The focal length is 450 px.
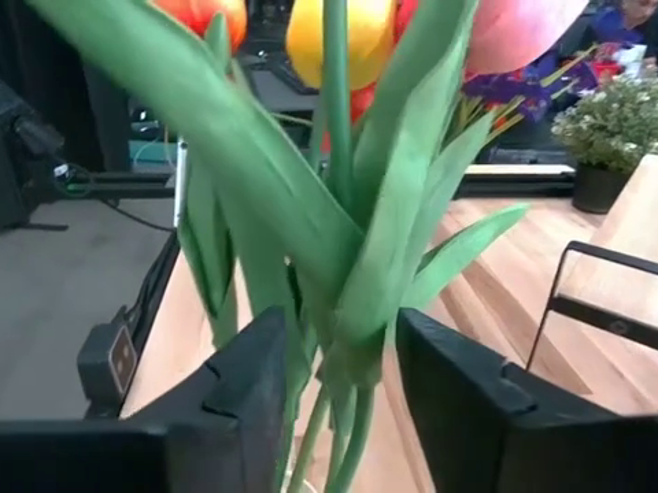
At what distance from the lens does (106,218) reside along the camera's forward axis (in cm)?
246.9

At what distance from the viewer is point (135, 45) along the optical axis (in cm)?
8.1

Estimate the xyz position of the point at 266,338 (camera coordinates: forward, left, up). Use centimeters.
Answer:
(8.4, 1.2, -1.8)

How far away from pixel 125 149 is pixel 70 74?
1.668 ft

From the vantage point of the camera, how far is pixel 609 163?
0.69m

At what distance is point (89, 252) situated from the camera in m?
2.12

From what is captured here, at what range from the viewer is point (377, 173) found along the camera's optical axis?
0.11 meters

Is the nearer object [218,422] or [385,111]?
[218,422]

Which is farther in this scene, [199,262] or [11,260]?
[11,260]

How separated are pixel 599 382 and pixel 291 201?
42.2 centimetres

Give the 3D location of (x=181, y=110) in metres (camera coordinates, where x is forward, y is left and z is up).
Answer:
(0.088, 0.030, 0.028)

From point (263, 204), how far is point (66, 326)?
1844mm

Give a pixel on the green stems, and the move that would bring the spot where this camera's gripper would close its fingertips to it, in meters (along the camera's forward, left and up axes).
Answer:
(339, 275), offset (-0.001, 0.002, 0.011)

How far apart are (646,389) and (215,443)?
1.556ft

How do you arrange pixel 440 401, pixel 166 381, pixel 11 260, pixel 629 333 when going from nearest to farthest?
1. pixel 440 401
2. pixel 629 333
3. pixel 166 381
4. pixel 11 260

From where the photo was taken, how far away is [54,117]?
2373mm

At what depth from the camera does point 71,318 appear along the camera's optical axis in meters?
1.67

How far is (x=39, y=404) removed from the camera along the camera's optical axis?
51.44 inches
